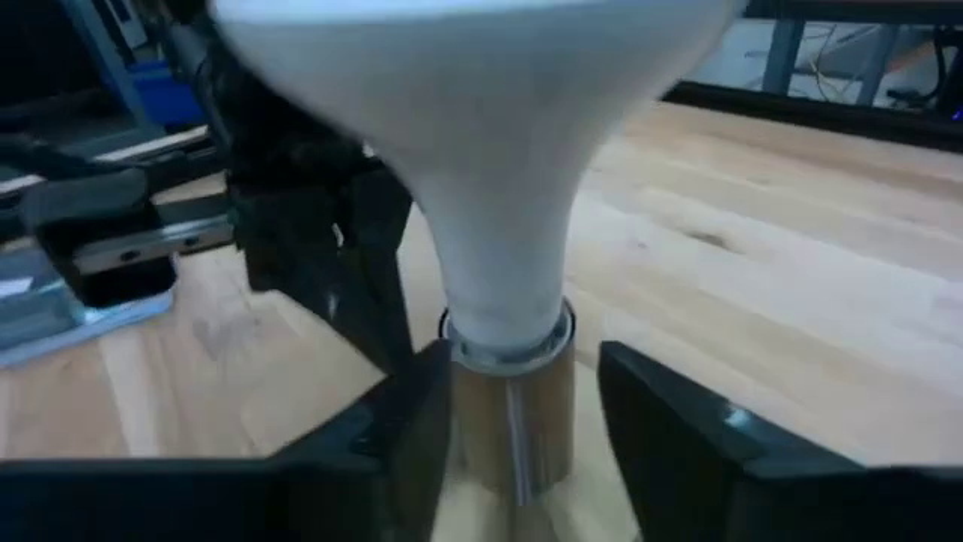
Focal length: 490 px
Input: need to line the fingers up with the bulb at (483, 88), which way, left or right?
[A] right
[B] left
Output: [B]
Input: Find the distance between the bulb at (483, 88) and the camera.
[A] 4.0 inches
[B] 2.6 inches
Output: [B]
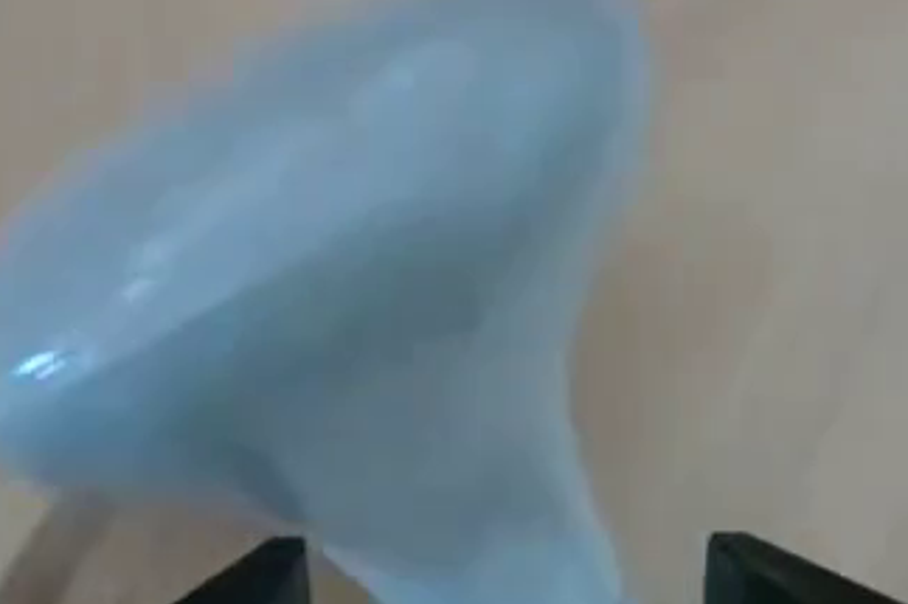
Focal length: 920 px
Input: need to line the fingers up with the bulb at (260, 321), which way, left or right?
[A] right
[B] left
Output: [B]
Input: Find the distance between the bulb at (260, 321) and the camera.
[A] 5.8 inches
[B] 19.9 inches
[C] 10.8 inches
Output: [A]
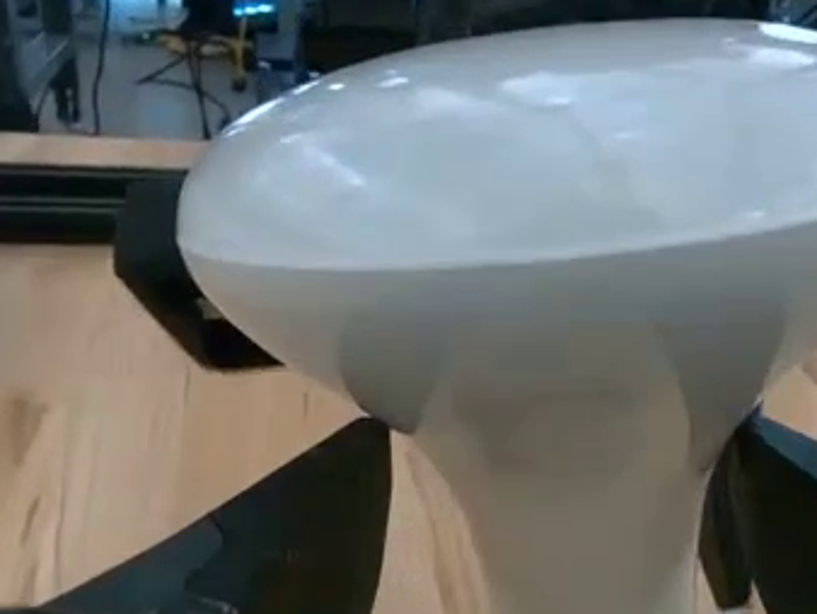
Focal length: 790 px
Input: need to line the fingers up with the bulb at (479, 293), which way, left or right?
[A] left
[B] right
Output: [A]
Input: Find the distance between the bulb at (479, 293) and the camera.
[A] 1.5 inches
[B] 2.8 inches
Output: [B]
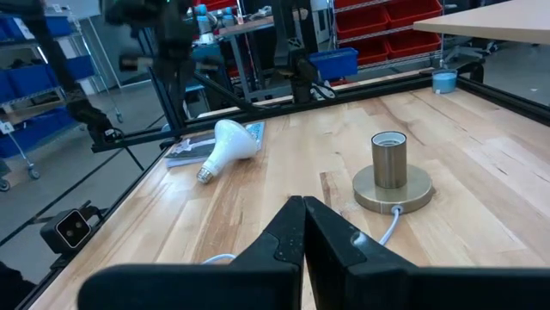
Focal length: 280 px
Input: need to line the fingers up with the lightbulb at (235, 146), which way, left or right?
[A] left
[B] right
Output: [A]
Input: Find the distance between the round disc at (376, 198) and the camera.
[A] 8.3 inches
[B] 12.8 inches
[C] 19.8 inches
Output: [B]
